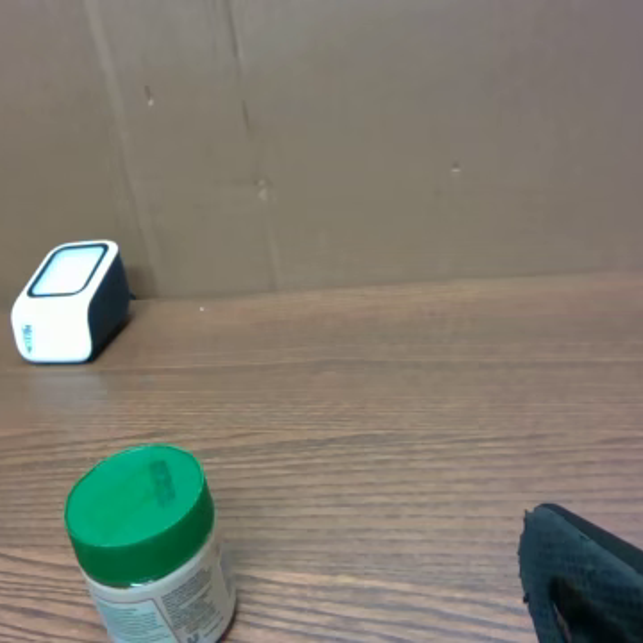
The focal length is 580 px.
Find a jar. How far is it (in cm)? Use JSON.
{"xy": [152, 559], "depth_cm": 24.2}
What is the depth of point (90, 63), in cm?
60.0
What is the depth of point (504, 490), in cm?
33.7
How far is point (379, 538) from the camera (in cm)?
32.2
